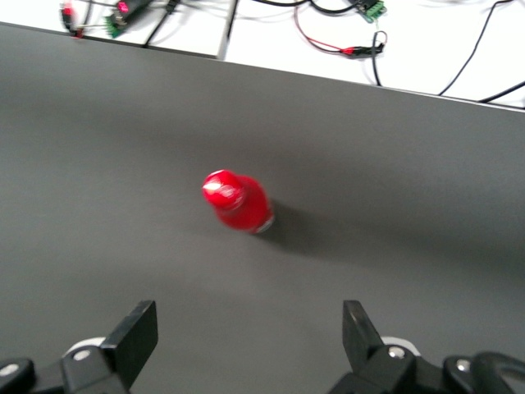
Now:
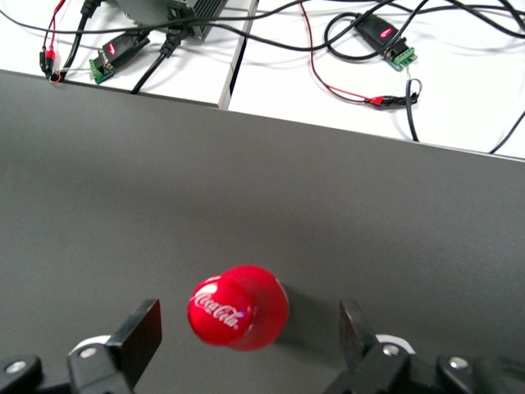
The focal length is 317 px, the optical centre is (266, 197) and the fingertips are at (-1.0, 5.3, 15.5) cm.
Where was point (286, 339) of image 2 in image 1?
[271, 238]
